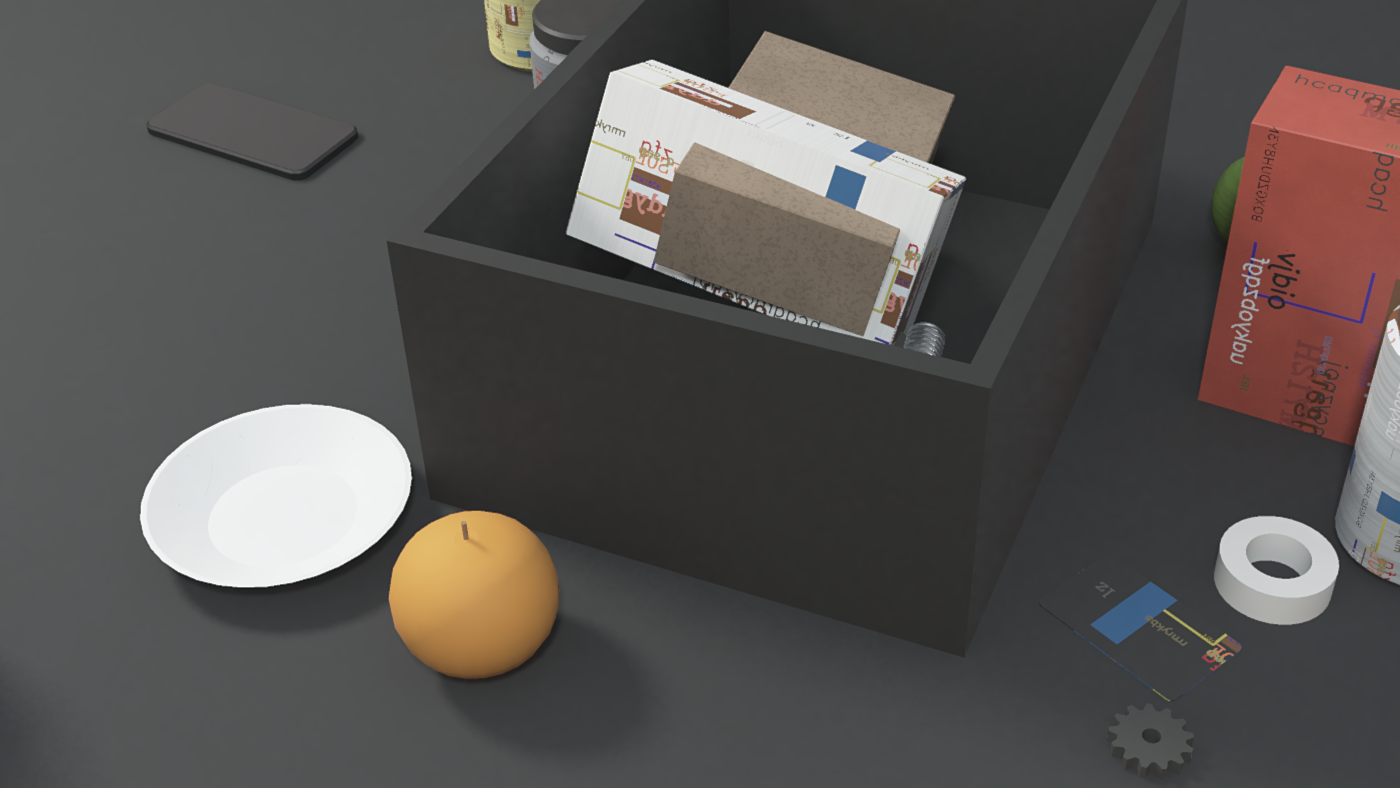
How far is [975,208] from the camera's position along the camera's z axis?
1173 millimetres

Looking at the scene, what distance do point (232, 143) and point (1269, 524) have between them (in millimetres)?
735

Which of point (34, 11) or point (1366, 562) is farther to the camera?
point (34, 11)

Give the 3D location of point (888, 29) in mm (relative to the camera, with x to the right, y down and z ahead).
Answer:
(118, -229, 1138)

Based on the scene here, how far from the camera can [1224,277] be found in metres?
0.968

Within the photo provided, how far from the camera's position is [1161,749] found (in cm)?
82.5

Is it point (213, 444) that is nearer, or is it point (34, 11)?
point (213, 444)

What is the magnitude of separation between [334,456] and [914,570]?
1.102 ft

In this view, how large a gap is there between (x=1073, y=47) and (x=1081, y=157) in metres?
0.208

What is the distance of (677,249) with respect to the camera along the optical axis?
0.924m

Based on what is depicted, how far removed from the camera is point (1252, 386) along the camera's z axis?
100.0 cm

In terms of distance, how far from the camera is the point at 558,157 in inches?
39.16

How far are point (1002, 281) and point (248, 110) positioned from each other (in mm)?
550

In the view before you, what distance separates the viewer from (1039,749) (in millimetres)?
837

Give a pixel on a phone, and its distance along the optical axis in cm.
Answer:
(253,131), 126.1 cm

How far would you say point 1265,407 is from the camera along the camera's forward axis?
39.52 inches

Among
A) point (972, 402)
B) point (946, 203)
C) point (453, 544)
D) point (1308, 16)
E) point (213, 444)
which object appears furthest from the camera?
point (1308, 16)

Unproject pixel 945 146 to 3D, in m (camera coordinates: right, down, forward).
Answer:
(0.159, -0.160, 1.173)
